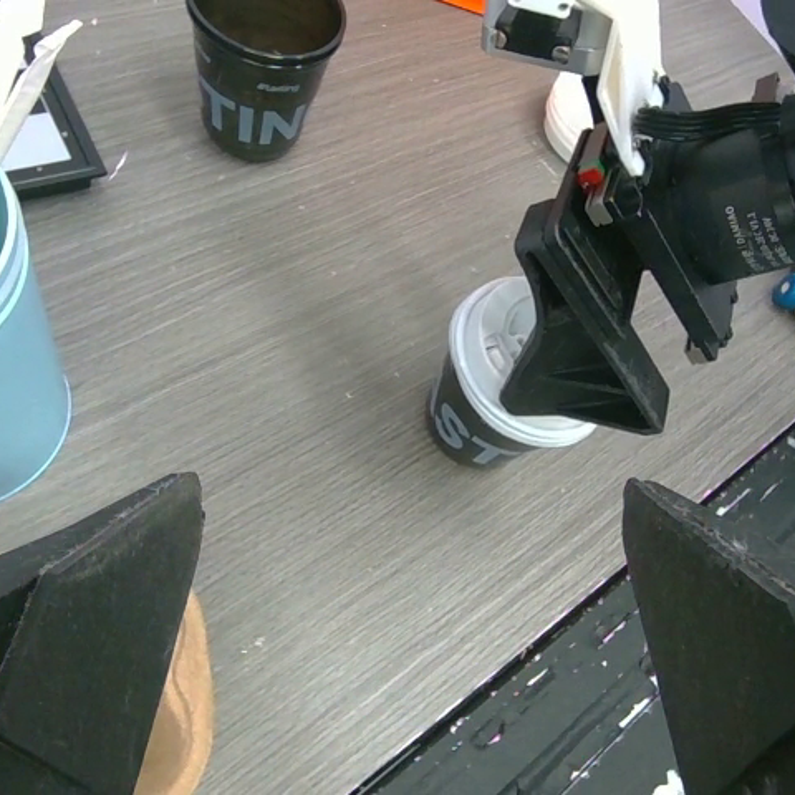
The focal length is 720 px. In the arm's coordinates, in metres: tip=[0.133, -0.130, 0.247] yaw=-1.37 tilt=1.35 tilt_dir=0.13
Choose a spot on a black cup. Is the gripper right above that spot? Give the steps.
Black cup: at (269, 103)
Going straight down, the gripper lands at: (267, 647)
Error right in the picture ≈ -0.035 m
Error up in the picture ≈ 0.292 m
Picture right, in the arm's axes = (cos(yaw), sin(yaw)) = (cos(-1.37), sin(-1.37)) = (0.199, -0.980)
Picture up, in the arm's axes = (-sin(yaw), cos(yaw)) = (0.980, 0.199)
Move = error right * picture right + error up * picture up = -0.035 * (0.199, -0.980) + 0.292 * (0.980, 0.199) = (0.279, 0.092) m
New position = tip + move = (0.133, -0.130) + (0.279, 0.092) = (0.412, -0.038) m
Length of the move = sqrt(0.279^2 + 0.092^2) = 0.294 m
Lined up (within 0.02 m)? 0.294 >= 0.02, so no
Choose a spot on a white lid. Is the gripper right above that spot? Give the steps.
White lid: at (492, 318)
Going straight down, the gripper lands at: (267, 647)
Error right in the picture ≈ 0.082 m
Error up in the picture ≈ 0.142 m
Picture right, in the arm's axes = (cos(yaw), sin(yaw)) = (cos(-1.37), sin(-1.37)) = (0.199, -0.980)
Picture up, in the arm's axes = (-sin(yaw), cos(yaw)) = (0.980, 0.199)
Move = error right * picture right + error up * picture up = 0.082 * (0.199, -0.980) + 0.142 * (0.980, 0.199) = (0.155, -0.052) m
New position = tip + move = (0.133, -0.130) + (0.155, -0.052) = (0.288, -0.182) m
Length of the move = sqrt(0.155^2 + (-0.052)^2) = 0.163 m
Lined up (within 0.02 m)? 0.163 >= 0.02, so no
